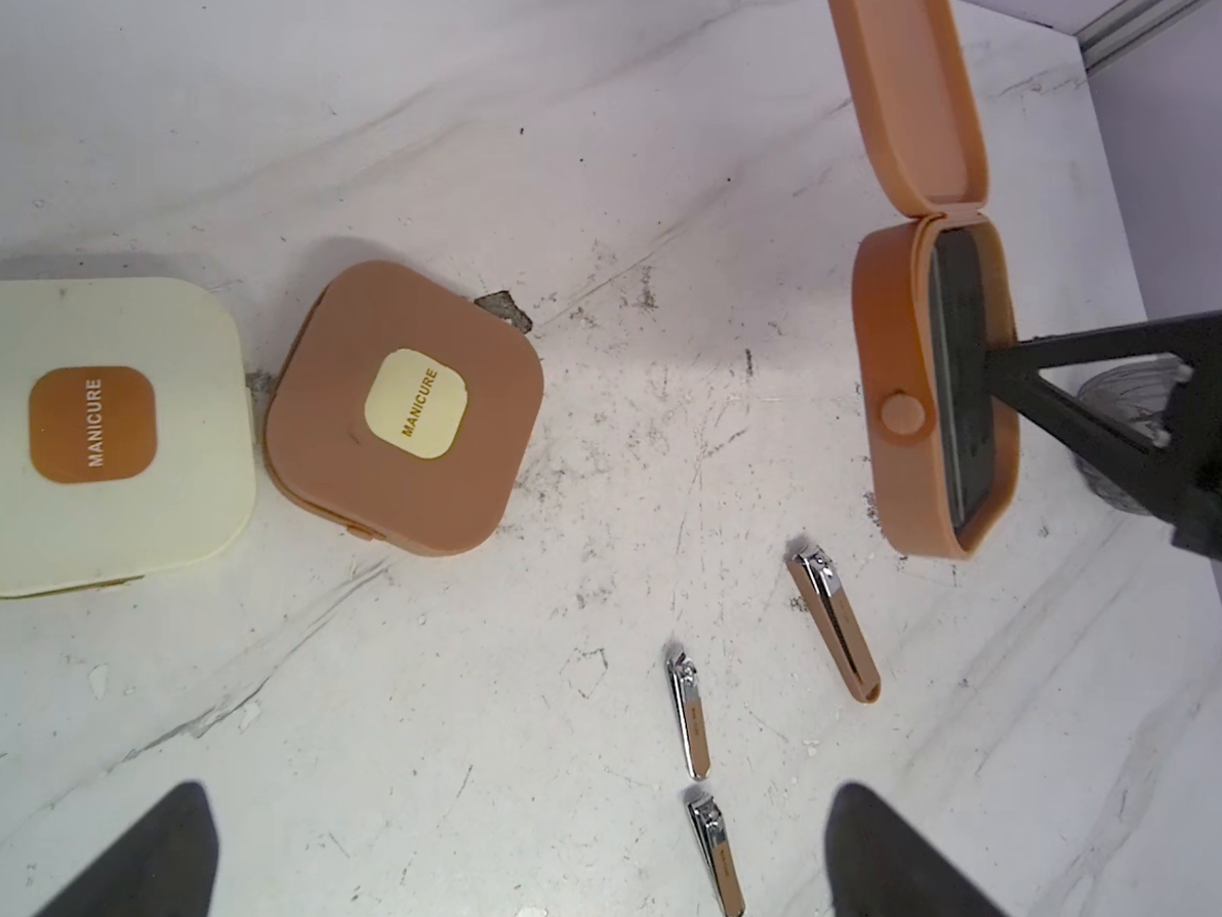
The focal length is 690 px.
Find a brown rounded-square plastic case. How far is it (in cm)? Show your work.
Pixel: (419, 503)
Edges: (357, 534), (452, 293)
Size in pixels = √((452 - 357)² + (534 - 293)²) = 259 px
Real size ≈ 10.9 cm
Distance = focal length × real size / size in pixels = 690 × 10.9 / 259 = 29.0 cm
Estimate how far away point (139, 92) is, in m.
0.309
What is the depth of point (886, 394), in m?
0.219
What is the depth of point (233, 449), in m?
0.268
